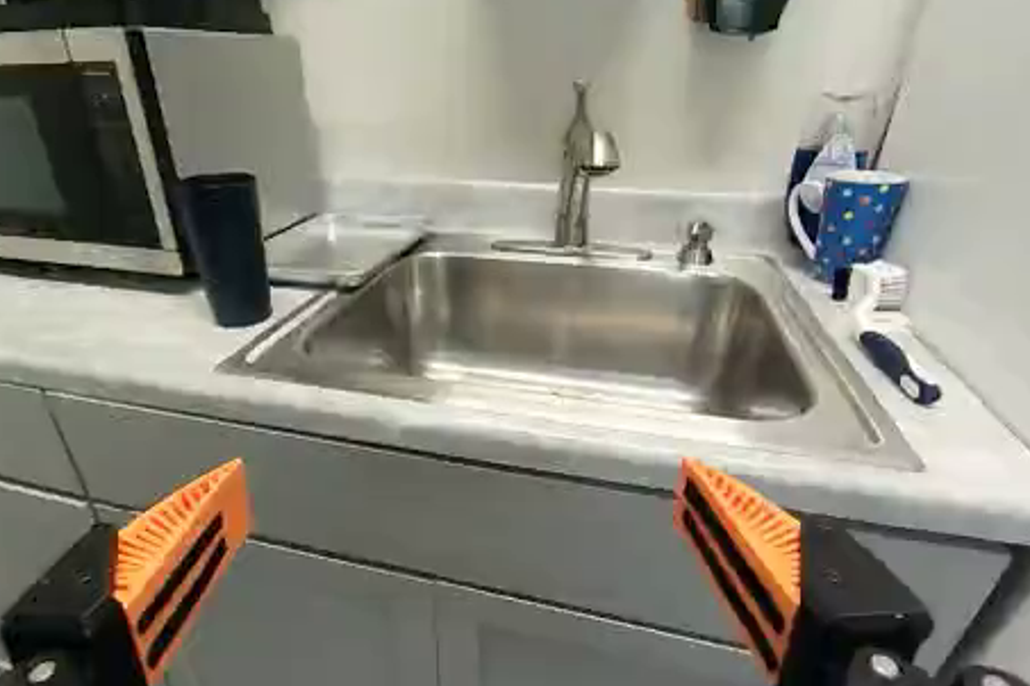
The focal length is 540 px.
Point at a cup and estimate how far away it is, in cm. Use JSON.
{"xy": [226, 255], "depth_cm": 61.3}
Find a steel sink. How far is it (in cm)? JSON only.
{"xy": [571, 319], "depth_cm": 86.8}
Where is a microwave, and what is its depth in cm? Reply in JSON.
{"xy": [5, 151], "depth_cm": 70.5}
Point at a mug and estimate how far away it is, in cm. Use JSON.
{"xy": [858, 219], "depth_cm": 69.3}
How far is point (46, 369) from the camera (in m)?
0.578
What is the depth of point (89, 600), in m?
0.112
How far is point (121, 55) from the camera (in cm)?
59.5
